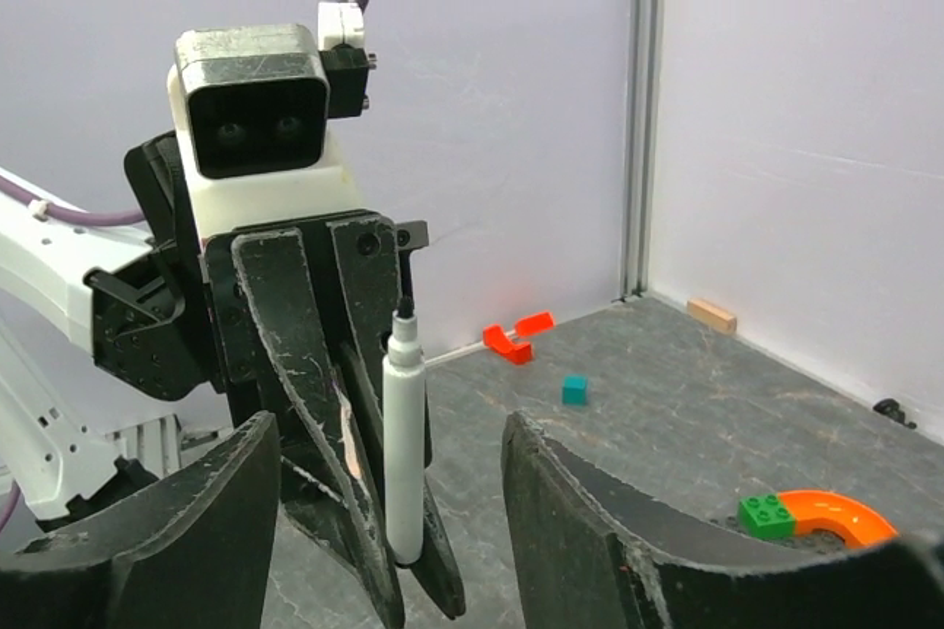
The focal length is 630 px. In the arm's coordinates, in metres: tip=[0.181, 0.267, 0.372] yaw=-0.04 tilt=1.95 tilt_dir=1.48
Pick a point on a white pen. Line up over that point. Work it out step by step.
White pen: at (407, 453)
Going straight down, the gripper lands at: (403, 493)
Gap right in the image ≈ 0.003 m
Gap up in the image ≈ -0.006 m (as if seen from straight overhead; perspective puts the point's pixel above the landing spot)
Image right, in the arm's axes = (cos(yaw), sin(yaw)) = (cos(-0.04), sin(-0.04)) = (0.999, -0.040)
Image up, in the arm's axes = (-sin(yaw), cos(yaw)) = (0.040, 0.999)
Move = gap right * image right + gap up * image up = 0.003 * (0.999, -0.040) + (-0.006) * (0.040, 0.999) = (0.003, -0.006) m
Target = tip + move = (0.181, 0.267) + (0.003, -0.006) = (0.184, 0.261) m
Length of the move = sqrt(0.003^2 + (-0.006)^2) = 0.007 m
Lined up before the move (within 0.02 m)? 0.007 < 0.02, so yes
